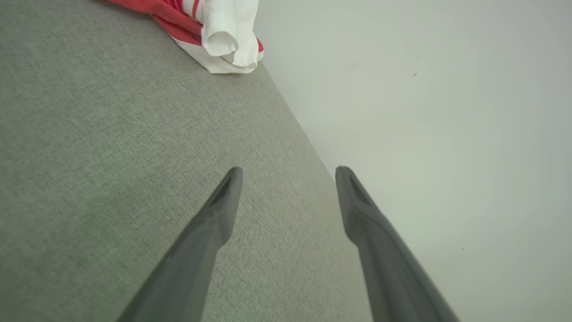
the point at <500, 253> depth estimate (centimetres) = 69.0
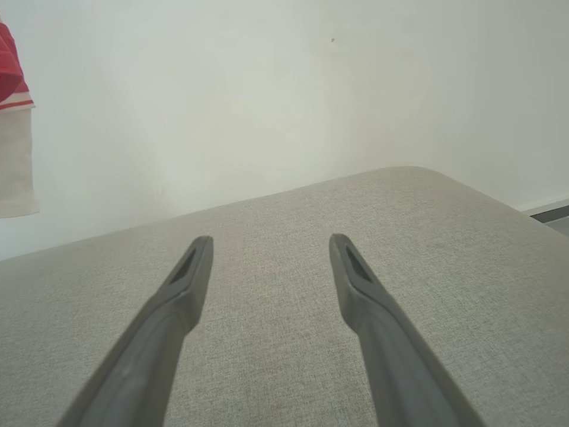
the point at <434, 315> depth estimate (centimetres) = 21.0
